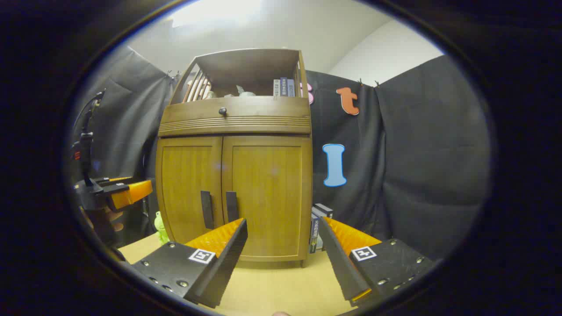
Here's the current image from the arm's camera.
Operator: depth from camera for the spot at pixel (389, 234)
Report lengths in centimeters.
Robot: 67.3
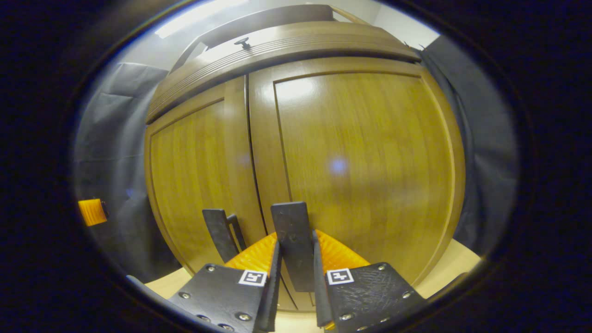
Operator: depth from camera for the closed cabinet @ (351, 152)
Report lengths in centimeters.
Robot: 13.8
